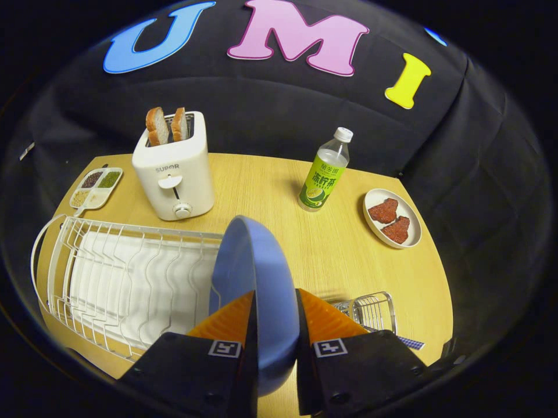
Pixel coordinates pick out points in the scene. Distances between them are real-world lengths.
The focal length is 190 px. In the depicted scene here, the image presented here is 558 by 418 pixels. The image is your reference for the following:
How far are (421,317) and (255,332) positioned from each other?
1.400ft

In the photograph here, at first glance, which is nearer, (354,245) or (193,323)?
(193,323)

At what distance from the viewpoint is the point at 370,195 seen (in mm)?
463

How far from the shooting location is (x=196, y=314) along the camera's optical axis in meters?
0.22

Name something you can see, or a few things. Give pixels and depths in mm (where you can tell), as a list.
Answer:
- dish rack (123, 279): 220 mm
- blue plate (257, 284)
- desk (263, 180): 448 mm
- spoon basket (373, 310): 273 mm

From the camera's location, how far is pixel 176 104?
385mm

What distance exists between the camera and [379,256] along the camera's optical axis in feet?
1.18

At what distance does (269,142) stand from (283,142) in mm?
42

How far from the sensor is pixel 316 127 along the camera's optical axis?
1.743 feet

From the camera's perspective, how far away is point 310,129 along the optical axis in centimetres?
53.5

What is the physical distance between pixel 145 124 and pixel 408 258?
0.83 metres

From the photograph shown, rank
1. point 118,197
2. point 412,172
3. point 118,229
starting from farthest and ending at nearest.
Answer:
point 412,172 → point 118,197 → point 118,229

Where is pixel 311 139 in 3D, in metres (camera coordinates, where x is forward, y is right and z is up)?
(0.569, 0.105, 0.256)

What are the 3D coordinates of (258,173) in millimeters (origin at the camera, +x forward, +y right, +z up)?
(463, -51, 102)

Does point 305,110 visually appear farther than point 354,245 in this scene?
Yes

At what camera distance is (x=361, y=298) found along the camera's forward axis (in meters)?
0.20

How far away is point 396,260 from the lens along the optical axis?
35.9 cm

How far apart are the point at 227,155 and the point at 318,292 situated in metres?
0.44
